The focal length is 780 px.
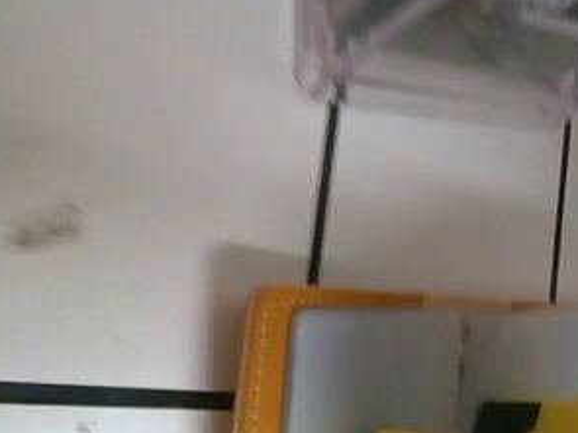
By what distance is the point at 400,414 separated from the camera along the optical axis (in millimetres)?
187

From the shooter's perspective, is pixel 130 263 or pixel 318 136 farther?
pixel 318 136

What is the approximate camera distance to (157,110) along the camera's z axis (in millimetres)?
157

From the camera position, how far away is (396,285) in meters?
0.20

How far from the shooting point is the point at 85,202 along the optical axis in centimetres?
14.7

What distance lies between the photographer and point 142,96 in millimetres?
155

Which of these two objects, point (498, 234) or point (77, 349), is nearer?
point (77, 349)

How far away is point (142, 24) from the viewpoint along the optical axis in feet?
0.51

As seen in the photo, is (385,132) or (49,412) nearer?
(49,412)

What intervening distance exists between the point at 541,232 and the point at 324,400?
0.358 ft

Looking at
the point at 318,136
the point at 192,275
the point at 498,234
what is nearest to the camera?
the point at 192,275

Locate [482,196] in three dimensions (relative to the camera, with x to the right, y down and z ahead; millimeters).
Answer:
(56, -6, 223)

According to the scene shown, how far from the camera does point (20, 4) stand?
13.9cm

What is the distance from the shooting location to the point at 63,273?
14.4 centimetres

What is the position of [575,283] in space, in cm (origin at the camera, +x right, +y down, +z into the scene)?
(9.3, 2.2, 25.3)

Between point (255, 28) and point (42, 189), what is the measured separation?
2.40 inches

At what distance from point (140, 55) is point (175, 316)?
5.3cm

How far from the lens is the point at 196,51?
0.16 metres

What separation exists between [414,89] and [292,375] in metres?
0.09

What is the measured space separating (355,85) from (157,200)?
0.06 m

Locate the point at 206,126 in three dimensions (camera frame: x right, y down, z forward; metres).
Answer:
(-0.017, -0.019, 0.164)

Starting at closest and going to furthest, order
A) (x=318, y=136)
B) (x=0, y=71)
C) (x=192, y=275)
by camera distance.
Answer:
(x=0, y=71) < (x=192, y=275) < (x=318, y=136)
